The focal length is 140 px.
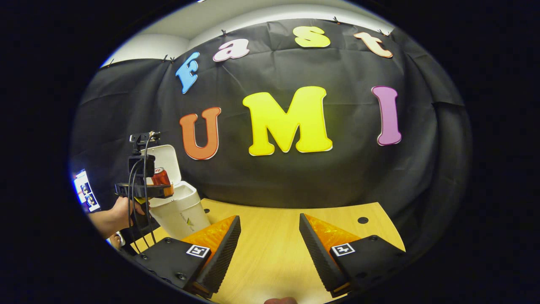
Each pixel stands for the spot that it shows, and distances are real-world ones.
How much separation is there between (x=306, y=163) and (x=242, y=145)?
303 millimetres

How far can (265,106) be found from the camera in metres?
0.560

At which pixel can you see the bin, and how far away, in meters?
(181,211), 0.326 meters

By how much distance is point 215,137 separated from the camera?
648 mm

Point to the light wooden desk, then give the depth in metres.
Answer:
(274,236), 0.481 metres

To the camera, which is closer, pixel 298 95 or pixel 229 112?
pixel 298 95

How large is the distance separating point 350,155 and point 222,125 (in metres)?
0.616

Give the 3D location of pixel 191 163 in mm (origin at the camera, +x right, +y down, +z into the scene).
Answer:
(-477, 50, 719)

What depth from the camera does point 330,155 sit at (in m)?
0.530

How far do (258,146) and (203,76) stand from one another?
24.25 inches

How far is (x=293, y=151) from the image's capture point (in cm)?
56.6

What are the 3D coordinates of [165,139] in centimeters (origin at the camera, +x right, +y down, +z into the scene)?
(-77.0, -13.8, 76.0)

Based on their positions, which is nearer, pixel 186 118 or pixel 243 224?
pixel 243 224

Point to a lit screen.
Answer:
(87, 191)

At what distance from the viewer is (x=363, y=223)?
442 millimetres

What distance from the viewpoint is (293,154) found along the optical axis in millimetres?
569

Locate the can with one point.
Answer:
(161, 176)

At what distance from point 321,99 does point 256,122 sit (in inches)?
12.04

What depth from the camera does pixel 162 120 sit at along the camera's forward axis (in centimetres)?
75.2

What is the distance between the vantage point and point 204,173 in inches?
27.95

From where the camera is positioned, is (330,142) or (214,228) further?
(330,142)
